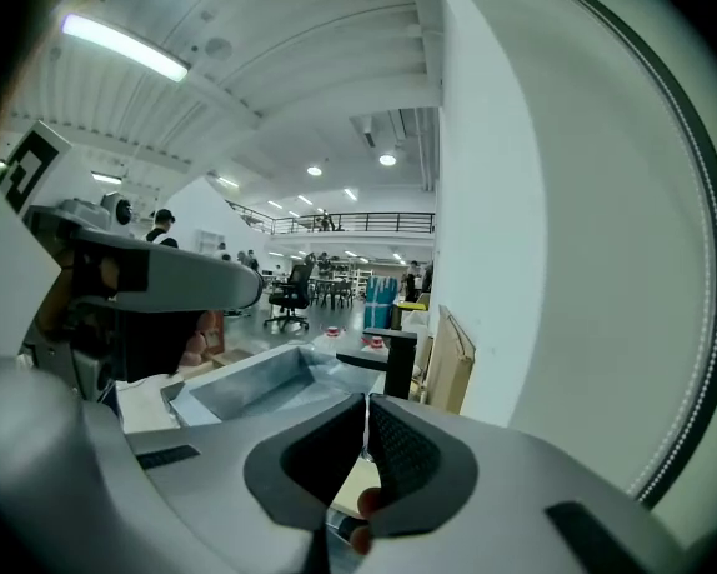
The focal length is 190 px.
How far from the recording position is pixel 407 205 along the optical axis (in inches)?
243.12

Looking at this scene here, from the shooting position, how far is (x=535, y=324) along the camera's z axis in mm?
69

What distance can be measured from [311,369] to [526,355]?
706 millimetres

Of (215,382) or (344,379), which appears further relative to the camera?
(344,379)

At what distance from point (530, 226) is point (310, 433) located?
0.15m

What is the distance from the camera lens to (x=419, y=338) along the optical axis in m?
1.31

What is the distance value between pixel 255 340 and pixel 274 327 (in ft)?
1.93

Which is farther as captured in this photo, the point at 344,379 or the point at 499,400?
the point at 344,379

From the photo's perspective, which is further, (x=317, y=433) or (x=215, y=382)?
(x=215, y=382)

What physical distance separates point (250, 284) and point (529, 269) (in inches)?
6.34

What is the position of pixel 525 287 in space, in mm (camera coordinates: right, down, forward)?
(96, -1, 85)

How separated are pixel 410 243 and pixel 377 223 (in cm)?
130.9

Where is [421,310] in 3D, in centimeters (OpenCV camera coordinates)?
(81.3, 30.4, 231.1)

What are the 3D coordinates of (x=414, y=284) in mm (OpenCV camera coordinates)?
(1663, -81, 5439)

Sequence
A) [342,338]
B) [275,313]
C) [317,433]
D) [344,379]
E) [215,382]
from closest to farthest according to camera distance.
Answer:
[317,433] < [215,382] < [344,379] < [342,338] < [275,313]

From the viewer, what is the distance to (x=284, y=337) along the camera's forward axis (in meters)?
2.44

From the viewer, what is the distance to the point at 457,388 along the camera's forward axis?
170 millimetres

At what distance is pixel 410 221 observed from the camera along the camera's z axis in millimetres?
6221

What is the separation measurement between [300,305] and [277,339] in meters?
0.60

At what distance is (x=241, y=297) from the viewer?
0.10 metres

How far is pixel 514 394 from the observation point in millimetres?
74

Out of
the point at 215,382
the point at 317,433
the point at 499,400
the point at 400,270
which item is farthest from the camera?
the point at 400,270

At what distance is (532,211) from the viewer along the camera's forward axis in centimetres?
7.7
